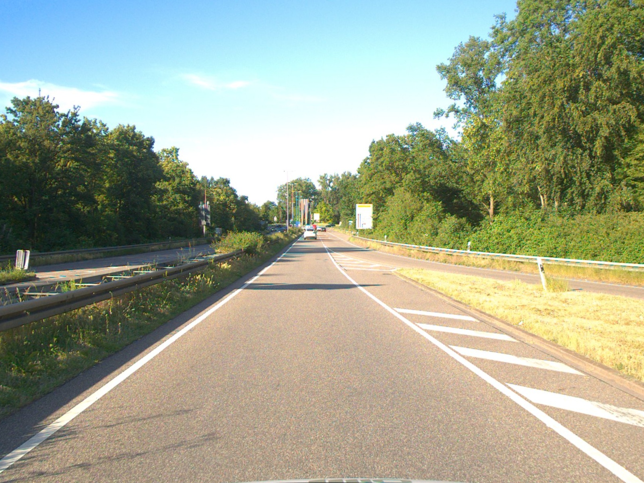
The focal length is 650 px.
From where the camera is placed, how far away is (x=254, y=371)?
299 inches

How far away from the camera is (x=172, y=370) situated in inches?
298

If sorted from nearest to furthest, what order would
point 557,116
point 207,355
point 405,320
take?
1. point 207,355
2. point 405,320
3. point 557,116

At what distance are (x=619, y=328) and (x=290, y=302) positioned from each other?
711 cm

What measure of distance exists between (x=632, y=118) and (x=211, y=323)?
3375 centimetres

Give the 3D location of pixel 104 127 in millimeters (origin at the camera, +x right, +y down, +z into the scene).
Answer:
(-23624, -11799, 70833)

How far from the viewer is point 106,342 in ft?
29.6

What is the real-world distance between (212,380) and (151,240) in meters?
65.9

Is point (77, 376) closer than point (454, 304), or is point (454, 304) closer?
point (77, 376)

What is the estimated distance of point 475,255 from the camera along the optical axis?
1480 inches

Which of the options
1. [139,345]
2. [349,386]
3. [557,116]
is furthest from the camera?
[557,116]

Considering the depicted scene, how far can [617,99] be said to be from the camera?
38200 millimetres

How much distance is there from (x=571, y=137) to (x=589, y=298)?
27.5 meters

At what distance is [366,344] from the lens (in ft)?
31.0

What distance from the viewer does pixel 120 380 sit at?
275 inches

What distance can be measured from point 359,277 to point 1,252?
100 feet

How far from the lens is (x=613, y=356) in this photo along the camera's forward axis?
8073 millimetres

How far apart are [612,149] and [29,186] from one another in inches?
1799

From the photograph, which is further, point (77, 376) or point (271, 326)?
point (271, 326)

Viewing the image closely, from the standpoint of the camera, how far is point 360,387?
681 cm

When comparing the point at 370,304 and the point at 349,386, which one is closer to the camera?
the point at 349,386

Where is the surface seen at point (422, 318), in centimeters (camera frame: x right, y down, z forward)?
(193, 141, 1249)

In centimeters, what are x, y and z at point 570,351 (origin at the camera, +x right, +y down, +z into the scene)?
(334, 142, 873)
